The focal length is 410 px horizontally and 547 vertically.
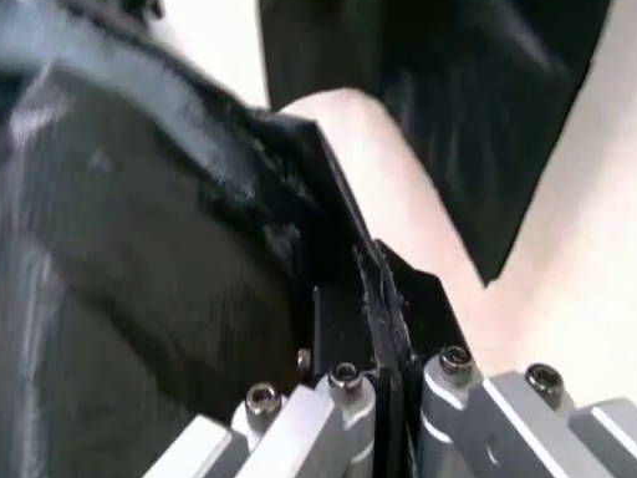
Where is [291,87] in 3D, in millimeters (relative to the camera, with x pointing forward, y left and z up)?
(391, 26, 107)

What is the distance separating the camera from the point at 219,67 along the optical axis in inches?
23.48

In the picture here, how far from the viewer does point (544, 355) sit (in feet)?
1.16

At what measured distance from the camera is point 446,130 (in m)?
0.30

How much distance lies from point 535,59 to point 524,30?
13mm

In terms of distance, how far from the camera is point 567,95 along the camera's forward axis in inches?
7.67

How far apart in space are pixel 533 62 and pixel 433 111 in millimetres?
106

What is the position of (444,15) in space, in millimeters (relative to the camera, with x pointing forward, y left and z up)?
(275, -84, 112)

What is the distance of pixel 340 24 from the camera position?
1.202 ft

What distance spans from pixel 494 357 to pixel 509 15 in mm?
266

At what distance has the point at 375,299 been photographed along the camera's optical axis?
11.8 centimetres

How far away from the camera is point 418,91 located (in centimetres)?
33.2

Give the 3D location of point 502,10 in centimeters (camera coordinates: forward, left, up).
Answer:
(22.5, -10.0, 9.3)

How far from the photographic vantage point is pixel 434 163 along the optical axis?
320 millimetres

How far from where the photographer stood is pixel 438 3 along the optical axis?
0.912 ft
